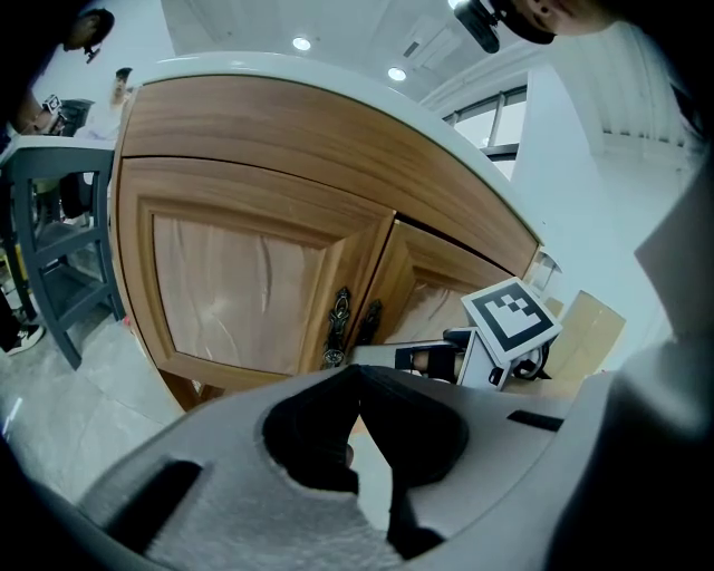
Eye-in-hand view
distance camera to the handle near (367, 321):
17.7 cm
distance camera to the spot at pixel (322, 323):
16.6 cm
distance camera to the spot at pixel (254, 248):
12.9 cm
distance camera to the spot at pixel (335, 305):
15.9 cm
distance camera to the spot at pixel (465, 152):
12.1 cm
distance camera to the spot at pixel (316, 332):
17.0 cm
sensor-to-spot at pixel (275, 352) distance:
17.8 cm
